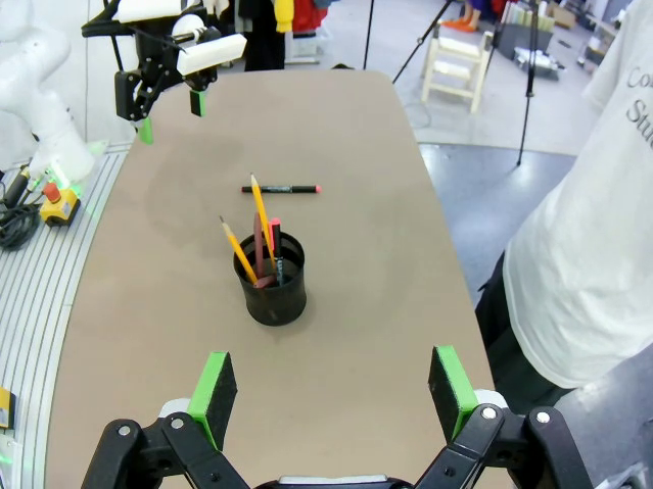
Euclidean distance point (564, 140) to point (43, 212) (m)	3.26
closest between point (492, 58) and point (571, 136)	point (571, 136)
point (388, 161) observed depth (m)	0.69
